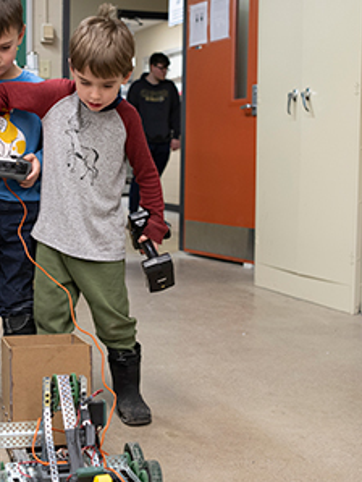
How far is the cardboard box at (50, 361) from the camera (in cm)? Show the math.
Opposite edges: (0, 377), (92, 377)
Actual span ≈ 19.0 cm
Apparent span = 92 − 0 = 92 px
Focal length ≈ 800 px
Depth = focal length × actual span / apparent span = 800 × 19.0 / 92 = 165.2 cm
